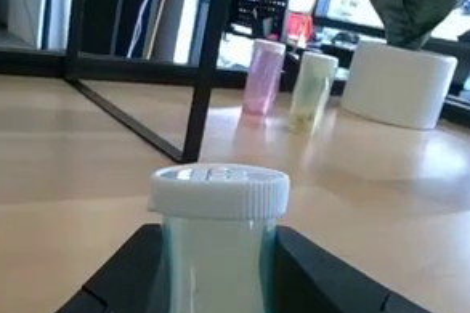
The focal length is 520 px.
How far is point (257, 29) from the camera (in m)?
2.67
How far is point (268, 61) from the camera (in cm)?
44.0
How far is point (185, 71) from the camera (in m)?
0.52
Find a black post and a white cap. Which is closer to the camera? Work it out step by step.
Black post: at (201, 109), depth ≈ 28.3 cm
White cap: at (198, 191), depth ≈ 9.5 cm
Depths: 9.5 < 28.3
Answer: white cap
